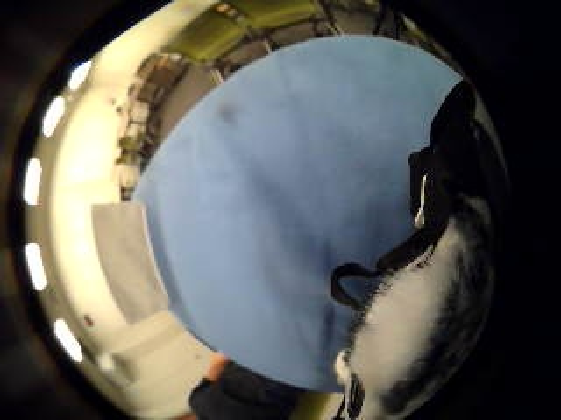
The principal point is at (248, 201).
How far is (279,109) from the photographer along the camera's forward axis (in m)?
0.093

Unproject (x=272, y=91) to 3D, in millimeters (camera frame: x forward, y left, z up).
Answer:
(95, -20, 94)

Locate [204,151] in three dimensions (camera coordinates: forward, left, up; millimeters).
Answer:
(151, 53, 59)

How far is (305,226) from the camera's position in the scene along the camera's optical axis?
8.9cm

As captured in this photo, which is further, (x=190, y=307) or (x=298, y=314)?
(x=190, y=307)

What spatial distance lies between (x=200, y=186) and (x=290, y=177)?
108 mm

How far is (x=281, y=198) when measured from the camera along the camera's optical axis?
9.9cm

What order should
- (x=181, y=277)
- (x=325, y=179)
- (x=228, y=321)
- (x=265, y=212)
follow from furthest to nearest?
(x=181, y=277) > (x=228, y=321) > (x=265, y=212) > (x=325, y=179)

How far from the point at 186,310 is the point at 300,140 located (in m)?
0.376

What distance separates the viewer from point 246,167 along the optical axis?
11.6cm

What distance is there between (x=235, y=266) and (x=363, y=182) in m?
0.131

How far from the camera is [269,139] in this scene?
3.98 inches

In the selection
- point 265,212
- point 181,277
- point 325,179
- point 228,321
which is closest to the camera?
point 325,179

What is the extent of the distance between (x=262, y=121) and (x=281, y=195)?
6.4cm

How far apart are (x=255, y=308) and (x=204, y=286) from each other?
0.090 meters

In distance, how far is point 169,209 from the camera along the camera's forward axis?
221 mm

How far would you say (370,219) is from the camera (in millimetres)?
64

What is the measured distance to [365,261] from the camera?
6.5 centimetres

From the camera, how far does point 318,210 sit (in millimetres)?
84

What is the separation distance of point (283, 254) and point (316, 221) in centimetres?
3.7

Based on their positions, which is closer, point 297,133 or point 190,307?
point 297,133

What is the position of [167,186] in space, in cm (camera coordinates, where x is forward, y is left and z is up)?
(22.1, 14.7, 2.7)

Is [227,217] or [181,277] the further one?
[181,277]
